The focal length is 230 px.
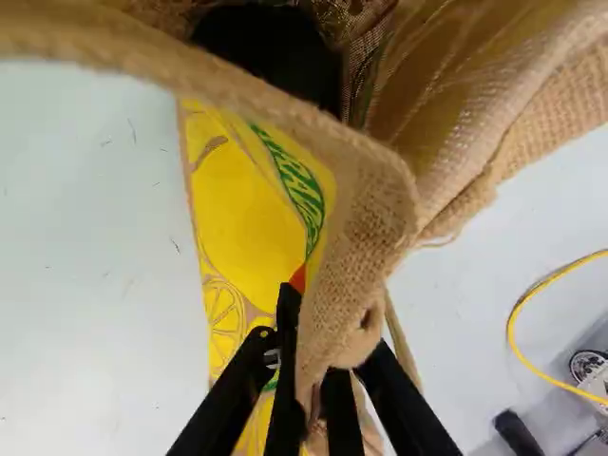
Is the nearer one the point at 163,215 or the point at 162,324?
the point at 163,215

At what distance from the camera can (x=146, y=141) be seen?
0.888 ft

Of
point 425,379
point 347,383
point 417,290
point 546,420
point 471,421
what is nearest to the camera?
point 347,383

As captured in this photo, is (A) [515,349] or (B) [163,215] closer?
(B) [163,215]

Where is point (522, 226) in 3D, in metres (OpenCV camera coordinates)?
(0.383, -0.018, 0.404)

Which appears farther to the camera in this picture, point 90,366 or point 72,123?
point 90,366

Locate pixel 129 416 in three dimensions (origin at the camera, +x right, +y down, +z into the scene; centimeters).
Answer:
(-31.8, 31.6, 38.4)

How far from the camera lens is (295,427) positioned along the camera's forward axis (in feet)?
0.273

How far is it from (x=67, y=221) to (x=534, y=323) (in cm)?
86.1

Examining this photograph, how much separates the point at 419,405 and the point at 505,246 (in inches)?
17.79

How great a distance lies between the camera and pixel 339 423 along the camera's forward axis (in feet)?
0.274

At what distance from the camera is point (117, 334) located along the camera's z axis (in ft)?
1.106

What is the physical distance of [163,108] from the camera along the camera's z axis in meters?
0.264

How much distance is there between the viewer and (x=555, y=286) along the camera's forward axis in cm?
46.7

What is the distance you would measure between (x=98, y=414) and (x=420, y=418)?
556 mm

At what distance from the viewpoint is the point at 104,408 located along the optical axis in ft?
1.220

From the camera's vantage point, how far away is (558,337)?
52.4 cm

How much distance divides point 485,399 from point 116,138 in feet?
2.922

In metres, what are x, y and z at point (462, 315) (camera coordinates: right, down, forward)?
(0.297, 0.157, 0.445)

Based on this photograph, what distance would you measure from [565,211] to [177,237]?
674mm

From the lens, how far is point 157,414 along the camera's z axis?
39.1 centimetres

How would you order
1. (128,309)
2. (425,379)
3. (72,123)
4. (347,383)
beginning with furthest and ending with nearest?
1. (425,379)
2. (128,309)
3. (72,123)
4. (347,383)

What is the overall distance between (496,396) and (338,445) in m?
0.736
